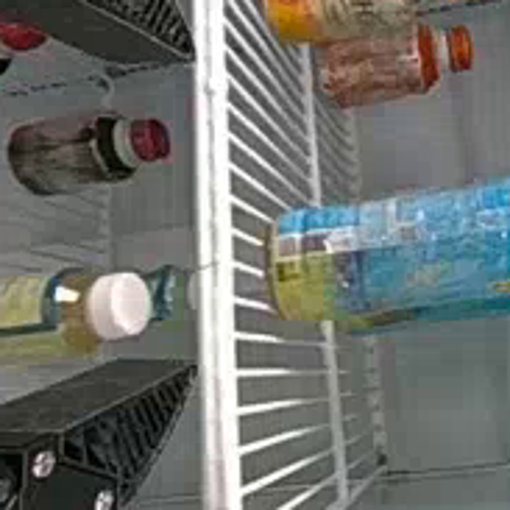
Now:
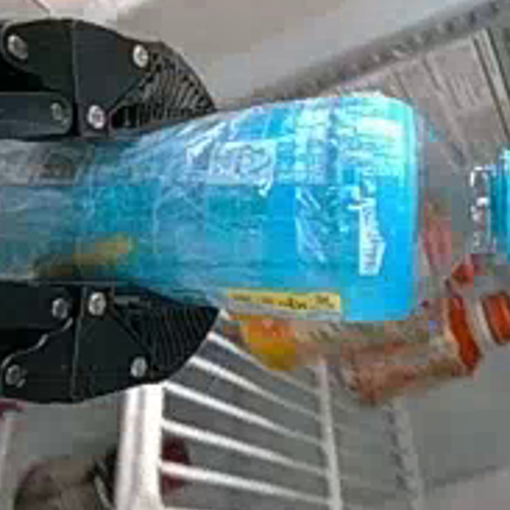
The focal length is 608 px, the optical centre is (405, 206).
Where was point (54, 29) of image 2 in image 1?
out of view
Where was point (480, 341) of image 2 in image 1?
[439, 64]
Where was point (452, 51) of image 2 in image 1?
out of view
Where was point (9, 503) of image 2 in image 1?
[4, 150]
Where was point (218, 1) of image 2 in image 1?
out of view
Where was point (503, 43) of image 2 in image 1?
out of view
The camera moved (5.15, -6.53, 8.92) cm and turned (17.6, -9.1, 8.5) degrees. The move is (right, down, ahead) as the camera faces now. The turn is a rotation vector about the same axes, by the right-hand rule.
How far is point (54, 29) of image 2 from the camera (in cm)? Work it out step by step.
In image 1: out of view, so can't triangulate
Depth by eye ≈ 12.1 cm
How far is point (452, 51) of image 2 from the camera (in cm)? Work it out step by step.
In image 1: out of view, so can't triangulate
Depth by eye ≈ 37.9 cm
